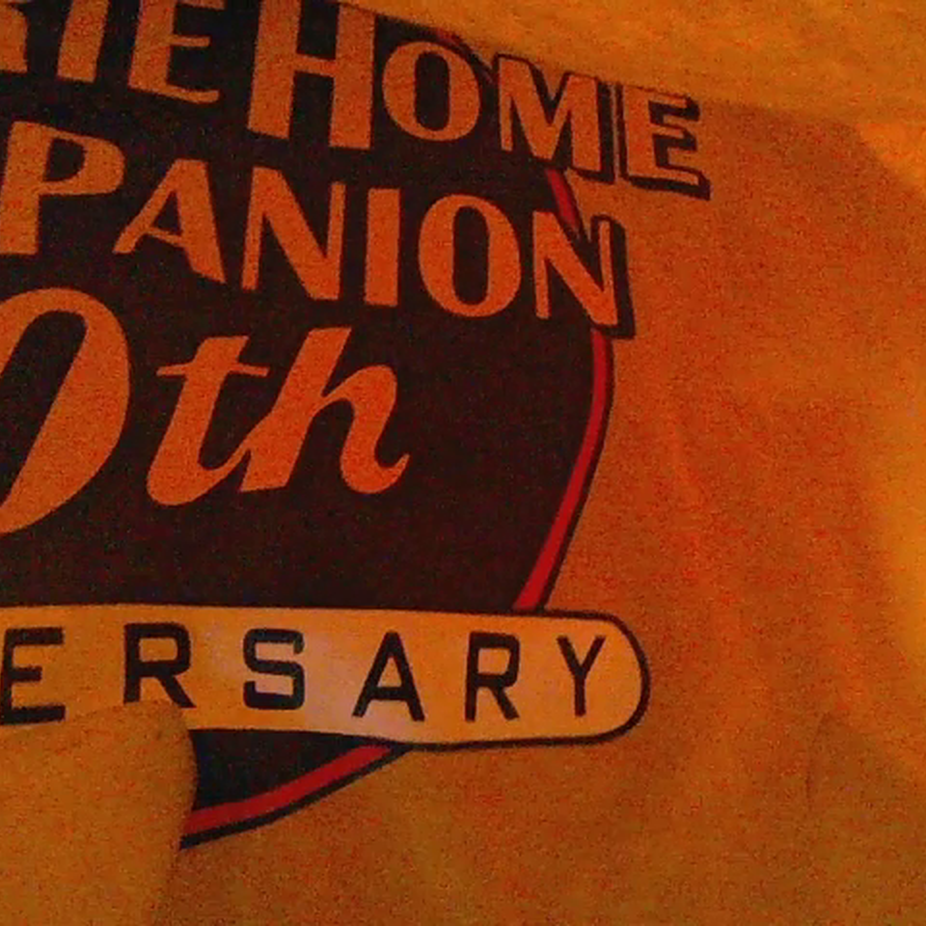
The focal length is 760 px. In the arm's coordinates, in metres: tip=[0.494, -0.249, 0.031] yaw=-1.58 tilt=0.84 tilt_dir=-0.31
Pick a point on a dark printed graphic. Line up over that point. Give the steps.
Dark printed graphic: pixel (255, 444)
Going straight down, the gripper lands at: (469, 745)
Gap right in the image ≈ -0.033 m
Gap up in the image ≈ 0.041 m
Image right, in the arm's axes = (cos(yaw), sin(yaw)) = (cos(-1.58), sin(-1.58)) = (-0.009, -1.000)
Image up, in the arm's axes = (-sin(yaw), cos(yaw)) = (1.000, -0.009)
Move = gap right · image right + gap up · image up = -0.033 · (-0.009, -1.000) + 0.041 · (1.000, -0.009) = (0.041, 0.033) m
Target = tip + move = (0.494, -0.249) + (0.041, 0.033) = (0.535, -0.216) m
Length of the move = √(0.041² + 0.033²) = 0.053 m
Already lined up (within 0.02 m)? 0.053 ≥ 0.02, so no
